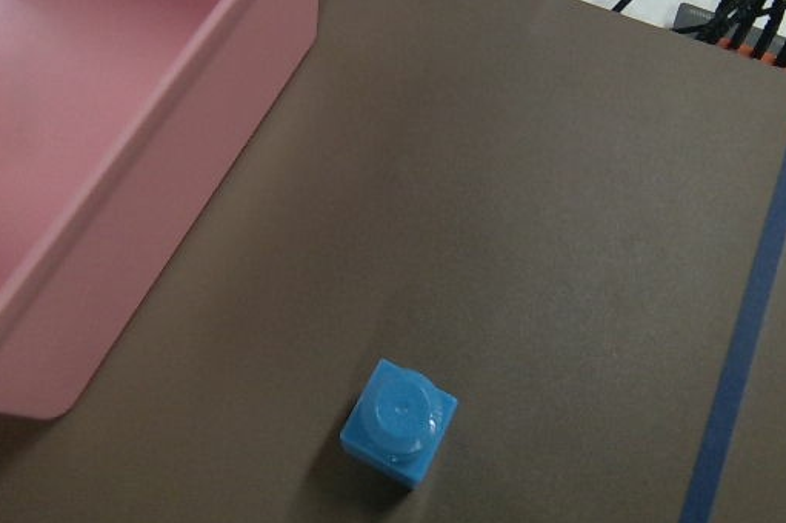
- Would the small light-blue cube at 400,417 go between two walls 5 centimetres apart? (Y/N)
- Y.
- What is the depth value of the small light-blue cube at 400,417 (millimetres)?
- 229 millimetres, roughly.
